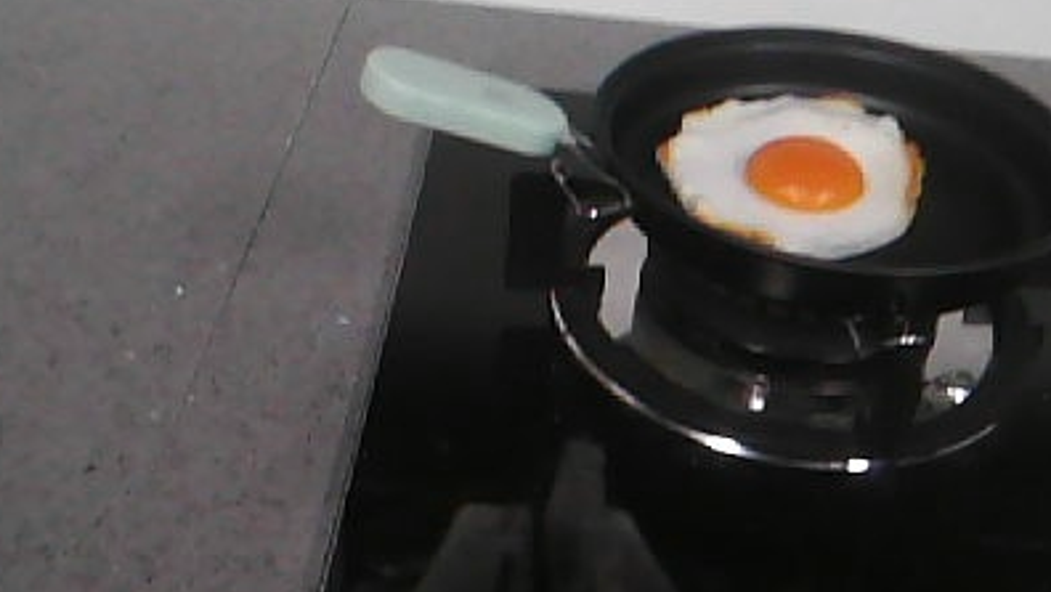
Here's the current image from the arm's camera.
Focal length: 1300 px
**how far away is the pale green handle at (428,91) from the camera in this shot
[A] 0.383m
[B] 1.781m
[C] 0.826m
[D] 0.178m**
[A]

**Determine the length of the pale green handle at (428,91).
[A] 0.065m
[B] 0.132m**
[A]

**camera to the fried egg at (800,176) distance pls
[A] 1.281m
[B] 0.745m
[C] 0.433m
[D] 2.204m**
[C]

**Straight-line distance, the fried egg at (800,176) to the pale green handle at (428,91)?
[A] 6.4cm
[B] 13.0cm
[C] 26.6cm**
[B]

